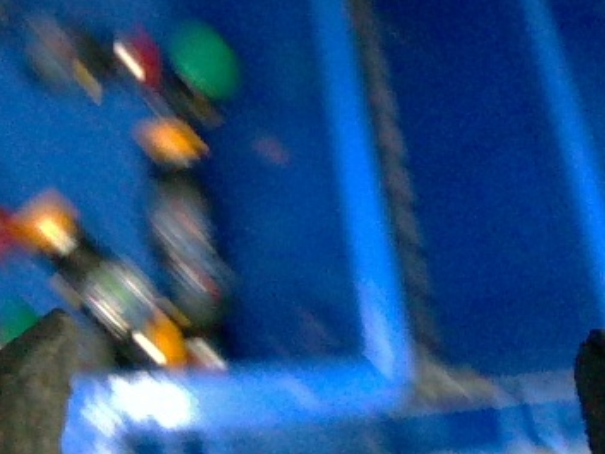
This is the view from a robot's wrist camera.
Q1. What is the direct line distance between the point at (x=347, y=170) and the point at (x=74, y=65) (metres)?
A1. 0.214 metres

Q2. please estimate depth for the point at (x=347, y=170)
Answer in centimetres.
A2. 30.7 centimetres

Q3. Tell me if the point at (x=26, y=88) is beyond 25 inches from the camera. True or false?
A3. false

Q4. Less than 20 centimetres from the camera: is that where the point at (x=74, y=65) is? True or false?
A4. false

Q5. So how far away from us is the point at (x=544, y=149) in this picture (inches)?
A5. 15.2 inches

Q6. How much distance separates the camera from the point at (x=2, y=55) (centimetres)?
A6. 40.7 centimetres

